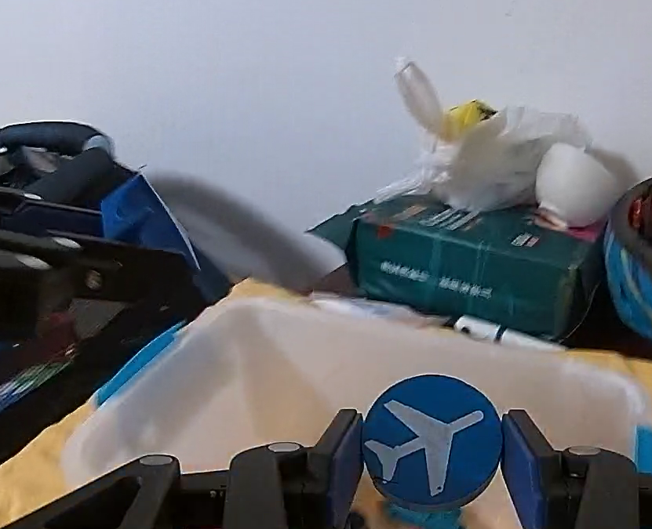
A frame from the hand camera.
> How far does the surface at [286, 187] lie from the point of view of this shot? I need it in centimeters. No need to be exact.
About 95 centimeters.
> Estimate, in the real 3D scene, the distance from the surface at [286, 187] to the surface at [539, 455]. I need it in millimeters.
About 867 millimeters.
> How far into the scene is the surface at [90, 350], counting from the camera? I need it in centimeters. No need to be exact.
About 80 centimeters.
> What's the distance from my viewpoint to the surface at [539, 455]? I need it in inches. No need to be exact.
About 4 inches.
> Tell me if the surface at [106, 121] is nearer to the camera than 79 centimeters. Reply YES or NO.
NO.
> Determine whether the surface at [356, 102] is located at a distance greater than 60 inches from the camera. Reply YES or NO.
NO.
